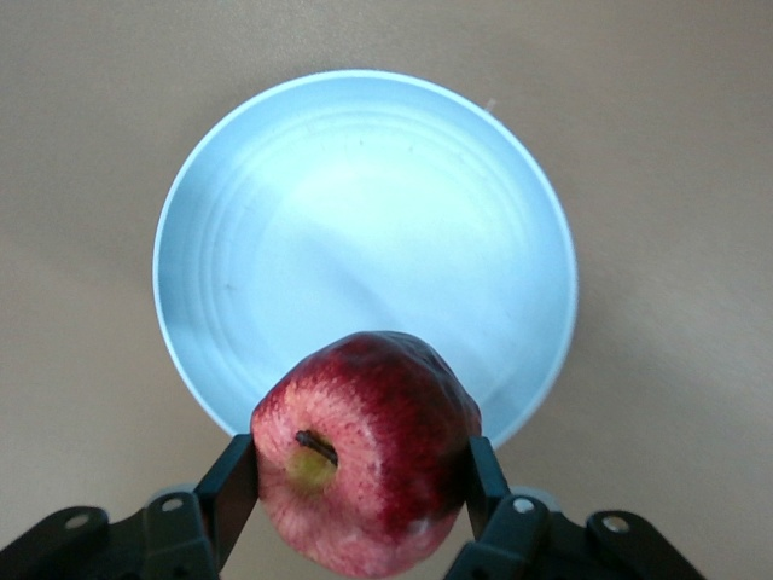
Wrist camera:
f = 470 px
Prompt: Tell me the move, in the camera's own directions (left/right, up/down, forward/back), that brings the plate at (358, 199) to where the apple at (364, 429) is. Use inches. Use signs: + is left and up and forward.
Response: -0.3, -3.3, -4.0

Prompt: Is the apple at (364, 429) wider than a width of 5 inches? Reply YES or NO.
Response: NO

